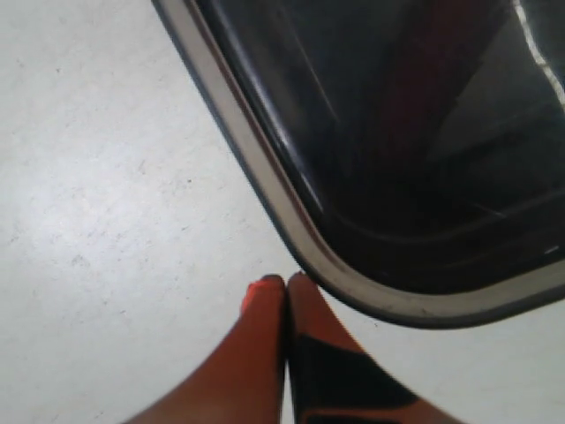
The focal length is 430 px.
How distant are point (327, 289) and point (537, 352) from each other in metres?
0.135

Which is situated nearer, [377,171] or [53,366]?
[377,171]

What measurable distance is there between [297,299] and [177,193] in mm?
112

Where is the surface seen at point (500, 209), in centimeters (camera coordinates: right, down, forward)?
(8.6, 0.7, 17.3)

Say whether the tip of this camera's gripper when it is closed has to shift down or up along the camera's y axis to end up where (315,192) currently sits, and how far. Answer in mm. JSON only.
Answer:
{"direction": "up", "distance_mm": 32}

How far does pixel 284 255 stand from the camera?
0.653 ft

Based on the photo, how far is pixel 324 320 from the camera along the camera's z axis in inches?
3.56

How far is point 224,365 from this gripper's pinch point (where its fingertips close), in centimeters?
4.7

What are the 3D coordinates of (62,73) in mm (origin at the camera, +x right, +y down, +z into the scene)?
(-93, -50, 186)

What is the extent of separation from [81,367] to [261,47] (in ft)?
0.625

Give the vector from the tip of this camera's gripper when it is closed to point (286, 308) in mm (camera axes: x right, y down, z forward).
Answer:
(-1, -6, -21)

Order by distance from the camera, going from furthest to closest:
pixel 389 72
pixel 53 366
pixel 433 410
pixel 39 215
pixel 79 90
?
pixel 53 366 → pixel 39 215 → pixel 79 90 → pixel 389 72 → pixel 433 410

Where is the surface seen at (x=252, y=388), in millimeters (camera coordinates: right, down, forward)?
(-4, 30, 67)

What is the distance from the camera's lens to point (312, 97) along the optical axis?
17.2 cm

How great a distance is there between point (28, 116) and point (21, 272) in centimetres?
8.1

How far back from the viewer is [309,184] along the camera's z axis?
0.596 feet

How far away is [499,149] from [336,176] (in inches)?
2.45

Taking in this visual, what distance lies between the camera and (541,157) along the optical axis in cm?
16.7

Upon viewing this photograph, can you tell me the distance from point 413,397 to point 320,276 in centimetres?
5.5

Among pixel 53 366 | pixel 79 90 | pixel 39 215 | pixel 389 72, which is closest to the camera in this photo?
pixel 389 72

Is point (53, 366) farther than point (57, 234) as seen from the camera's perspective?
Yes

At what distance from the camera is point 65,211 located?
0.678ft

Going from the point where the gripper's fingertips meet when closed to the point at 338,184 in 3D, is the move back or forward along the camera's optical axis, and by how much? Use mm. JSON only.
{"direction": "forward", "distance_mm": 61}

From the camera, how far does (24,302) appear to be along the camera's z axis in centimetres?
22.6

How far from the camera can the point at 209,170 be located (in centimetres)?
19.1

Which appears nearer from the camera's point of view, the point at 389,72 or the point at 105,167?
the point at 389,72

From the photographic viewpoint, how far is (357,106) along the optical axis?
0.559ft
